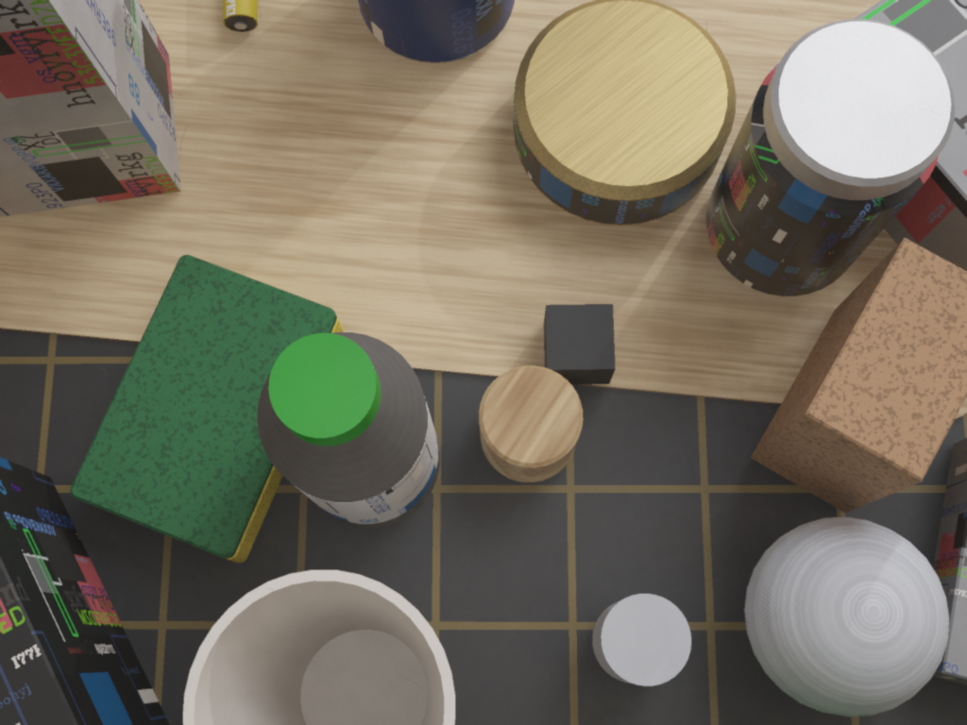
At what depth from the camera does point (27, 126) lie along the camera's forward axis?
1.344ft

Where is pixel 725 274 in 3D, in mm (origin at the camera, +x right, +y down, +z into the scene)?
(96, -35, 469)

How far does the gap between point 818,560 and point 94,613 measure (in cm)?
24.9

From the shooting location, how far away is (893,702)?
38.5cm

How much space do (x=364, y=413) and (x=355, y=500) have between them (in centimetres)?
5.4

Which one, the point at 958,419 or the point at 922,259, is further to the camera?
the point at 958,419

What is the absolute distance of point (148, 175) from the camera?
0.461 meters

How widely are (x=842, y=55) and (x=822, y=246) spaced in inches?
2.65

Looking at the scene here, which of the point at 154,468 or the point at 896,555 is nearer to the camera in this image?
the point at 896,555

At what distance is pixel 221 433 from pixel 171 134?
0.429 ft

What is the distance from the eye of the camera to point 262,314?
439mm

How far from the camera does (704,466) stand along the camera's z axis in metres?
0.453

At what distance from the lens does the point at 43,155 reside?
17.00 inches

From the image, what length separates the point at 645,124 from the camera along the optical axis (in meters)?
0.447

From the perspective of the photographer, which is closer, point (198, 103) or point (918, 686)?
point (918, 686)

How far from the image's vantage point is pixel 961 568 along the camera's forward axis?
1.360ft

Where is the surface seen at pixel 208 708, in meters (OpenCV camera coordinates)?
(-0.078, 0.098, 0.336)
